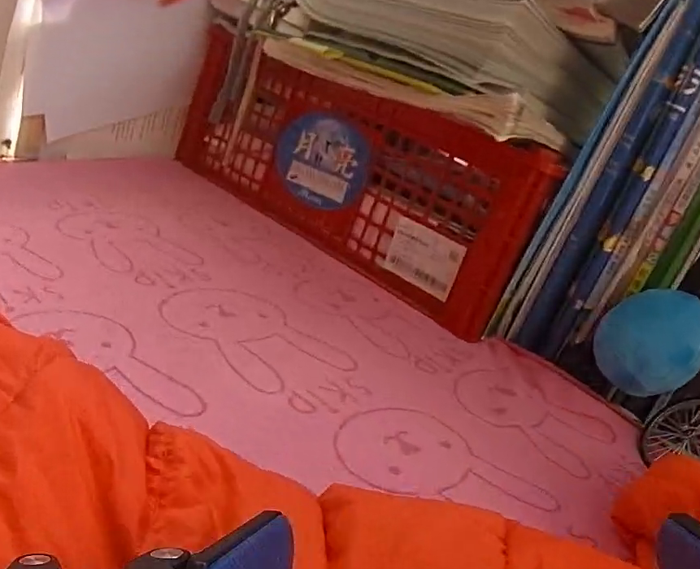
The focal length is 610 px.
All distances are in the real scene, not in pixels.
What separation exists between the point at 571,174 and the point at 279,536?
327 mm

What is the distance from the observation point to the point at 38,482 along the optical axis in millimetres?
138

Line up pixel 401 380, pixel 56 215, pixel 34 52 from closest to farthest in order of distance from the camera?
pixel 401 380 → pixel 56 215 → pixel 34 52

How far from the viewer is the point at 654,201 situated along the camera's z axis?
1.159ft

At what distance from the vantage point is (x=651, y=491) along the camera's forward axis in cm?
22.6

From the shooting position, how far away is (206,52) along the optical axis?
1.870 ft

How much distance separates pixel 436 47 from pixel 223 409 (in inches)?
9.99

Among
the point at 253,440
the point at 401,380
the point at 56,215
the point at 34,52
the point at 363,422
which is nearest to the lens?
the point at 253,440

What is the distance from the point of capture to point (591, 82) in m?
0.407

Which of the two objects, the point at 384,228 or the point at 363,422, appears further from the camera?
the point at 384,228

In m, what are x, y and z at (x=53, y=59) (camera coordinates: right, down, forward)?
(-0.264, -0.199, 0.459)

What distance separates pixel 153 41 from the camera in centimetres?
52.6

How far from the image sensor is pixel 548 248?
39.7 cm

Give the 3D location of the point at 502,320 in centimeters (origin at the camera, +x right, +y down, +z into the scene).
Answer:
(10.7, 2.5, 41.9)

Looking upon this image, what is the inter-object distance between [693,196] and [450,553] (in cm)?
29.8

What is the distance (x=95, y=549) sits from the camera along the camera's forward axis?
133mm

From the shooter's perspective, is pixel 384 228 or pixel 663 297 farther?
pixel 384 228

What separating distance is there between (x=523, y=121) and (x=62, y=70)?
394 mm

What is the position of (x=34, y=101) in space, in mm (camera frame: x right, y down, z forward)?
(-279, -165, 462)

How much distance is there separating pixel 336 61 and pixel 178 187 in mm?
204

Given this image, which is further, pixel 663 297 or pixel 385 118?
pixel 385 118

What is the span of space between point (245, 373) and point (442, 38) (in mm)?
234

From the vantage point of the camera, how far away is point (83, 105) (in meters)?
0.500
